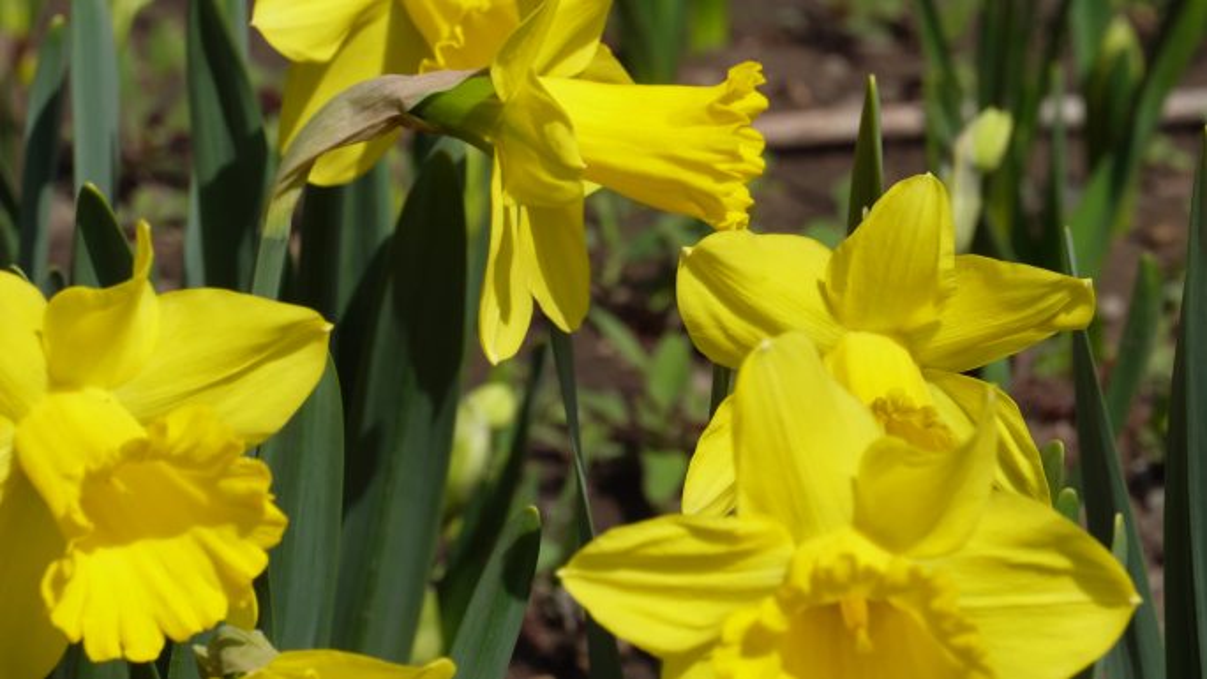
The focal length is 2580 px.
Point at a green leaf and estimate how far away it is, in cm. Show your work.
Position in the image: (403, 420)
Endpoints: (371, 653), (442, 149)
Apparent size = sqrt((442 - 371)^2 + (653 - 149)^2) = 509 px
Actual size: about 12.3 cm
Depth = focal length * actual size / apparent size = 2580 * 12.3 / 509 = 62.3 cm
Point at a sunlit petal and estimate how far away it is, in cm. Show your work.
Position in the image: (676, 577)
Endpoints: (572, 595), (791, 554)
Apparent size = sqrt((791 - 572)^2 + (595 - 554)^2) = 223 px
Actual size: about 3.8 cm
Depth = focal length * actual size / apparent size = 2580 * 3.8 / 223 = 44.0 cm
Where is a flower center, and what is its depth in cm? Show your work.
Position in the image: (913, 422)
Endpoints: (874, 401), (953, 445)
Apparent size = sqrt((953 - 874)^2 + (445 - 401)^2) = 90 px
Actual size: about 1.7 cm
Depth = focal length * actual size / apparent size = 2580 * 1.7 / 90 = 48.7 cm
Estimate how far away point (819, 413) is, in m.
0.447
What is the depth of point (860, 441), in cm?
45.0
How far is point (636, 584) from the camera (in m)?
0.440
